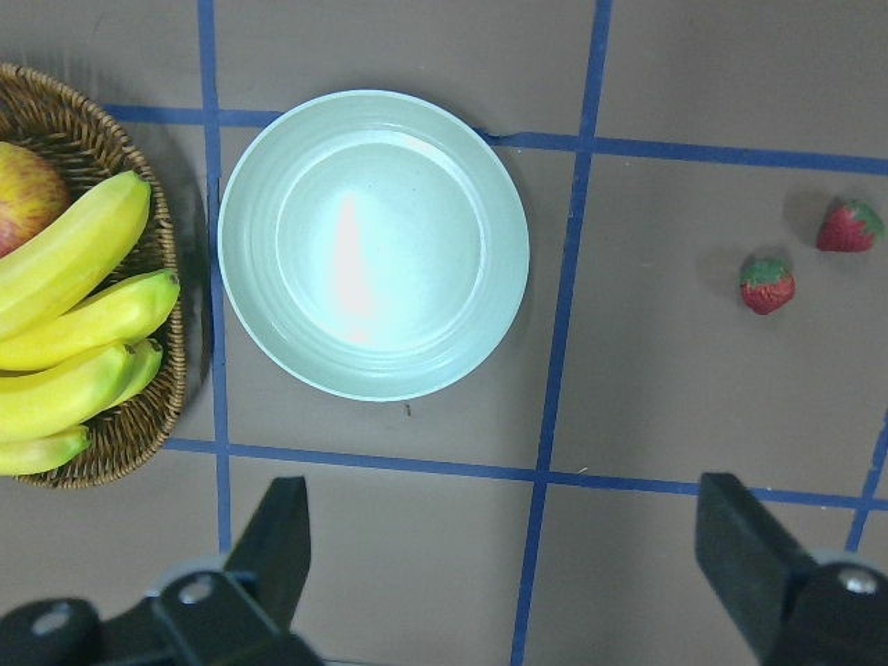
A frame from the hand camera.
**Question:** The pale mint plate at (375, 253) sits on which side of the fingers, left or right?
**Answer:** Looks like left.

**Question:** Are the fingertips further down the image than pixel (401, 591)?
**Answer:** No.

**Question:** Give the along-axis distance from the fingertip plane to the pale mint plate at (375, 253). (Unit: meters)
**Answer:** About 0.281 meters, forward only.

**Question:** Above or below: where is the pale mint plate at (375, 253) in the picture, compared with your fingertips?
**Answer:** In the picture, the pale mint plate at (375, 253) is above the fingertips.

